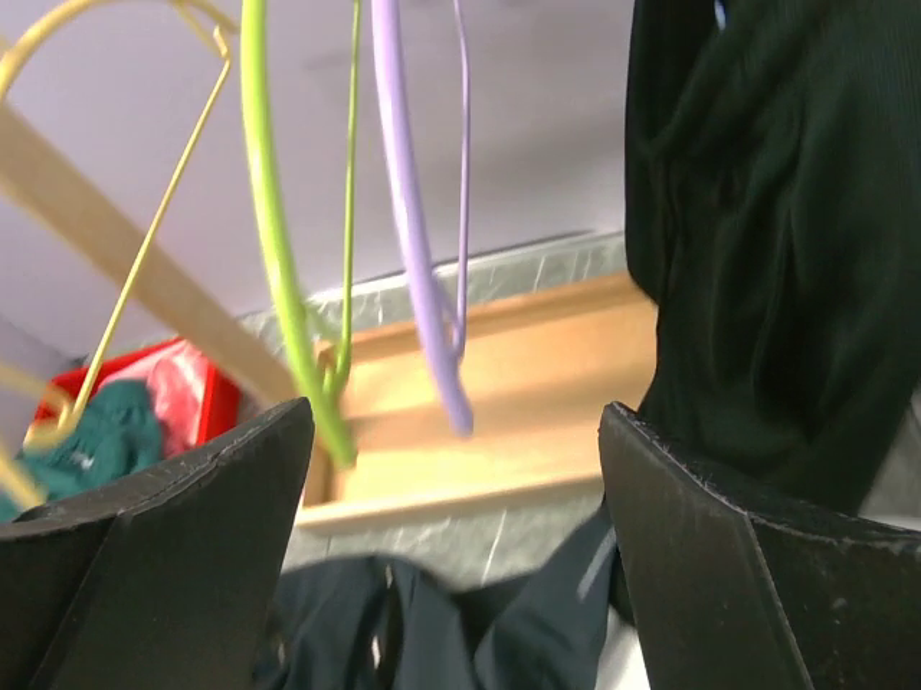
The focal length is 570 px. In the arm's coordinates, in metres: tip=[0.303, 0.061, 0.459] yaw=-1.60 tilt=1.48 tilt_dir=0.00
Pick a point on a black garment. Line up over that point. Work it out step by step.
Black garment: at (774, 125)
Spot straight below the gripper: (605, 617)
Offset right in the image ~ 0.118 m
Offset up in the image ~ 0.130 m
Image right, in the arm's axes = (cos(yaw), sin(yaw)) = (cos(-1.60), sin(-1.60)) = (-0.029, -1.000)
Image up, in the arm's axes = (-sin(yaw), cos(yaw)) = (1.000, -0.029)
Move = offset right * image right + offset up * image up = 0.118 * (-0.029, -1.000) + 0.130 * (1.000, -0.029) = (0.127, -0.122) m
New position = tip + move = (0.303, 0.061) + (0.127, -0.122) = (0.430, -0.061) m
Length of the move = sqrt(0.127**2 + (-0.122)**2) = 0.176 m
Lined up to begin with (within 0.02 m)? 0.176 >= 0.02, so no
